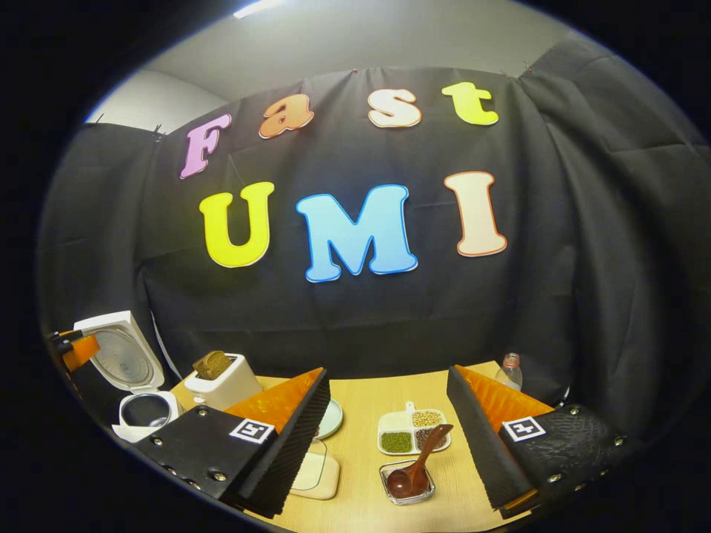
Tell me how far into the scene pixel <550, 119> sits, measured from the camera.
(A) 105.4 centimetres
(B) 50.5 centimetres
(B) 50.5 centimetres
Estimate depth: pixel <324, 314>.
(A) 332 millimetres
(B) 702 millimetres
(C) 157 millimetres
(B) 702 millimetres
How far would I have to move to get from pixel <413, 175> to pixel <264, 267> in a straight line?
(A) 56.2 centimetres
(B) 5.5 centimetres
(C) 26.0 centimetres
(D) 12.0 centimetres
(A) 56.2 centimetres
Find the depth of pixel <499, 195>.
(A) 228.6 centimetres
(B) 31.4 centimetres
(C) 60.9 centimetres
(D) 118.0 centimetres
(C) 60.9 centimetres
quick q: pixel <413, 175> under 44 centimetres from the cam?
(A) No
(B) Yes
(A) No
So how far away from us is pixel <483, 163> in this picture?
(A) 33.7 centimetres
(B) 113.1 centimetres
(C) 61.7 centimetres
(C) 61.7 centimetres
